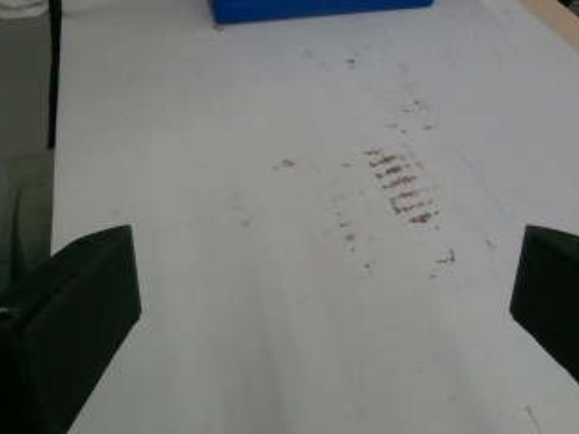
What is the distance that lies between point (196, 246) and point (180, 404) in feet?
0.299

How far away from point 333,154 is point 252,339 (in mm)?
151

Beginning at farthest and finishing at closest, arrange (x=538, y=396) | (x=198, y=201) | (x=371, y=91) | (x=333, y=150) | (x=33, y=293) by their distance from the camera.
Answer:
(x=371, y=91), (x=333, y=150), (x=198, y=201), (x=538, y=396), (x=33, y=293)

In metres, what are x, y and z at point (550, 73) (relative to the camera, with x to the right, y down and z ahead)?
(0.255, -0.140, 0.381)

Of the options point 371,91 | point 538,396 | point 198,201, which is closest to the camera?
point 538,396

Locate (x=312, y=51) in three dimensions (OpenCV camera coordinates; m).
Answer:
(0.021, -0.157, 0.372)

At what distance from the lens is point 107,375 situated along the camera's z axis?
0.200 metres

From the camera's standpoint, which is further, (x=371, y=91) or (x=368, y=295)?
(x=371, y=91)

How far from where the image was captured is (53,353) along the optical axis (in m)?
0.061

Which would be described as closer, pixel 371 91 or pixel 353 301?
pixel 353 301

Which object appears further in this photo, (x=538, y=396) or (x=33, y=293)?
(x=538, y=396)

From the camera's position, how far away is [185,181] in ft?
0.903

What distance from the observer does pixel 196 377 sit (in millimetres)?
204

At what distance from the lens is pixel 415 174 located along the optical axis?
29.4cm

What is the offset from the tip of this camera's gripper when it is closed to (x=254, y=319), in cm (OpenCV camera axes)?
(-2.9, 5.0, 11.1)

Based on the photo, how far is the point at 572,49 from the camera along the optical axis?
40.9 cm

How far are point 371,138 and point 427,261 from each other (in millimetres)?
111

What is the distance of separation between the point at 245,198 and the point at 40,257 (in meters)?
0.226

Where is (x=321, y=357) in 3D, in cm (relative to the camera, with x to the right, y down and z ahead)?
(1.7, 7.6, 21.4)

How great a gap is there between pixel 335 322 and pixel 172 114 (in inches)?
8.06

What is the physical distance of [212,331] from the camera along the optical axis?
21.7 cm

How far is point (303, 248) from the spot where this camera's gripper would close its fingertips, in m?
0.139

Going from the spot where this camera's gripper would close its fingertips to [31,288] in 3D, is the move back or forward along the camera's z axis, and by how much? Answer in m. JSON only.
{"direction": "back", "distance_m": 0.047}

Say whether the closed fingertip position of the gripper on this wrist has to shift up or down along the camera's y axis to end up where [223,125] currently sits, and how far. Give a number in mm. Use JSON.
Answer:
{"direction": "up", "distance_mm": 80}

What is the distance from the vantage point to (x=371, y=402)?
202mm

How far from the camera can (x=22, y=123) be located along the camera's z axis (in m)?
1.174
